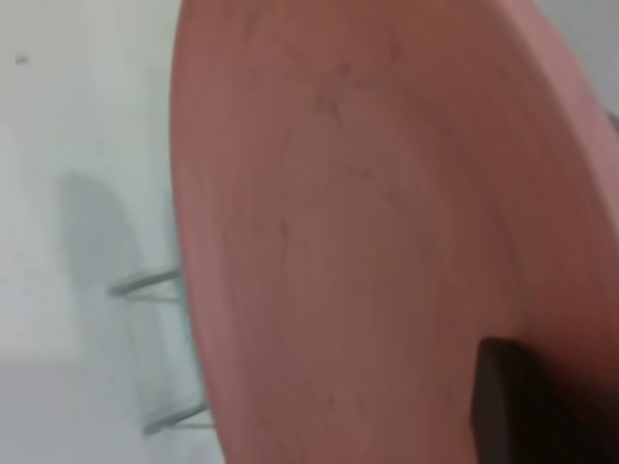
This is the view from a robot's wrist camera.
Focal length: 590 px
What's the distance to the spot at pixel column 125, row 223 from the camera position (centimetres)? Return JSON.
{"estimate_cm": 38.3}
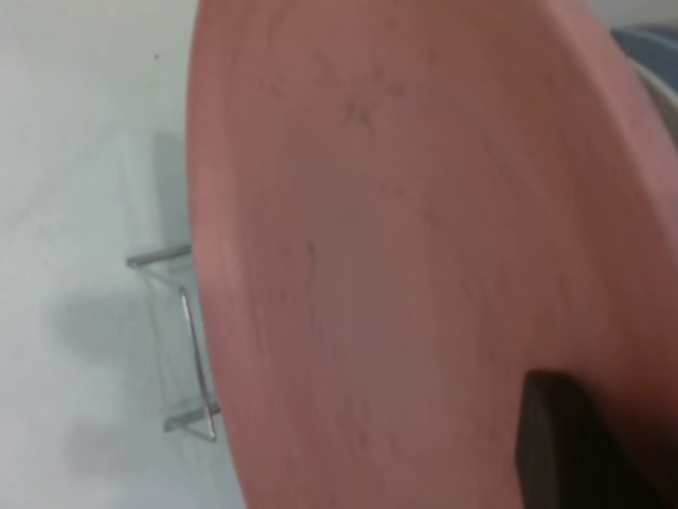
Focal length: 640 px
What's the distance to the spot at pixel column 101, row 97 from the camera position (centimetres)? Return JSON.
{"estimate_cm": 34.5}
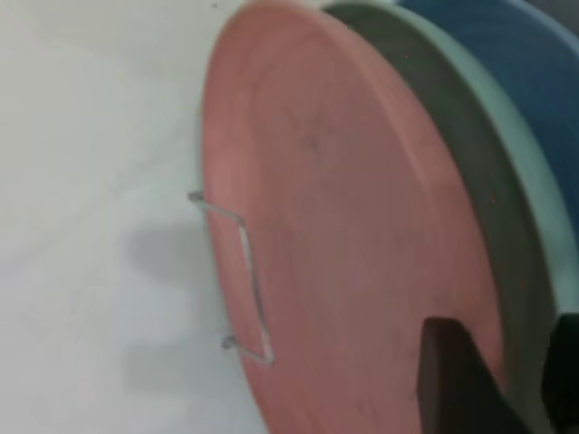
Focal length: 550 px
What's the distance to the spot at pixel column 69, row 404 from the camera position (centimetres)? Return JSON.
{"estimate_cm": 30.4}
